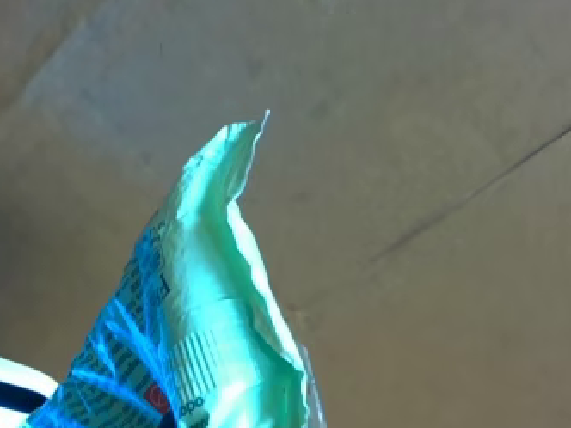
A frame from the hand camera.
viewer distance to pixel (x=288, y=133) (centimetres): 19.4
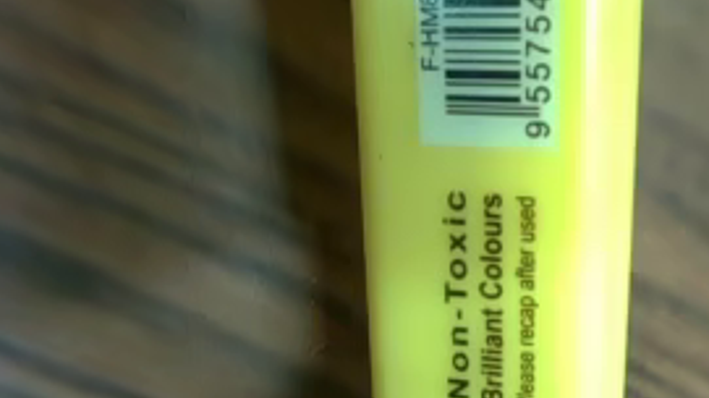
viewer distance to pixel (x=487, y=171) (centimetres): 7.1
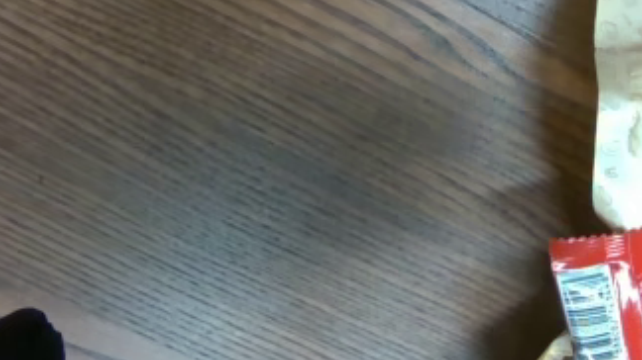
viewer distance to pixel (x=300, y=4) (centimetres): 21.0
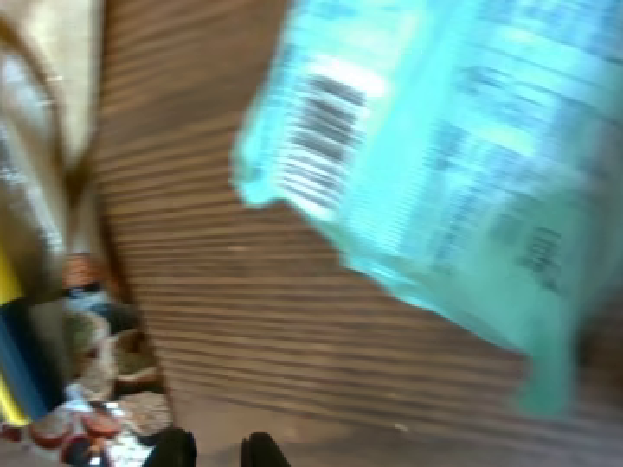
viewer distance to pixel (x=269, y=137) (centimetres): 11.4
